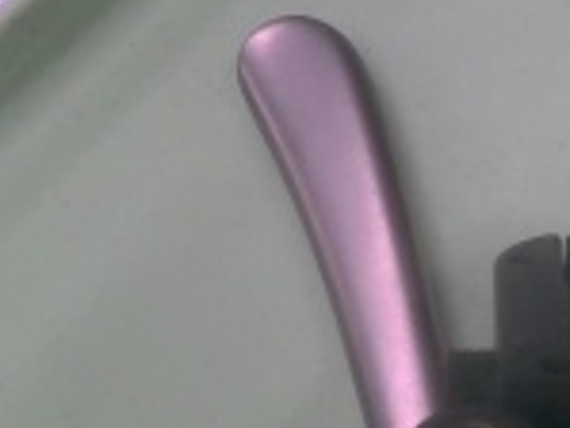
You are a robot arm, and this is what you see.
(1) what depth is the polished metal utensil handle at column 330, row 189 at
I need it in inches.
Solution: The polished metal utensil handle at column 330, row 189 sits about 4.9 inches away.
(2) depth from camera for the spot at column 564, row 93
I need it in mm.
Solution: Looks like 124 millimetres.
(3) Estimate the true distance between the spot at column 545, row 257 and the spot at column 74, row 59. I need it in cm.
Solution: That's roughly 8.9 centimetres.
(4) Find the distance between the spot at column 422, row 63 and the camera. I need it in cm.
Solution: Depth: 13.2 centimetres.
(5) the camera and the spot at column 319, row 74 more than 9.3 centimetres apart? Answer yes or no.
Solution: yes
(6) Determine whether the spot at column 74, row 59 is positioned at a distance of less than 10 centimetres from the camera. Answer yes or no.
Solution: no
